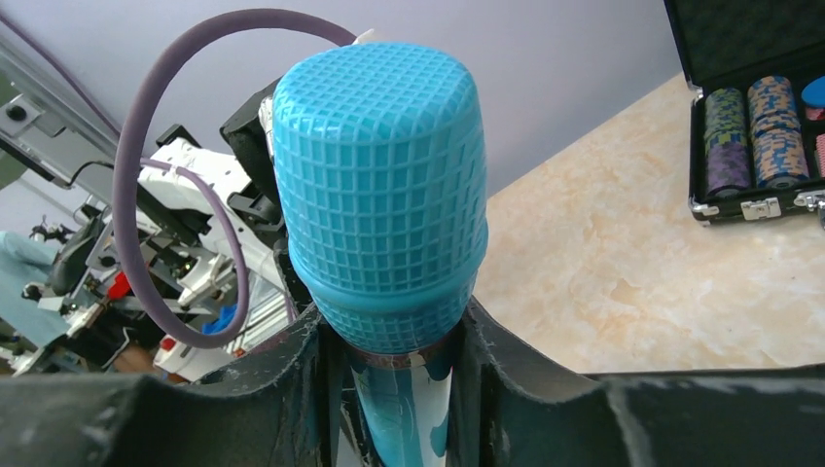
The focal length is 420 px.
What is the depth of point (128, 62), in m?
0.62
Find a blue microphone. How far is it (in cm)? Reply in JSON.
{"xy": [379, 131], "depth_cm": 6.5}
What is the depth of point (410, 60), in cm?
7.5
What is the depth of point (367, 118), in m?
0.07
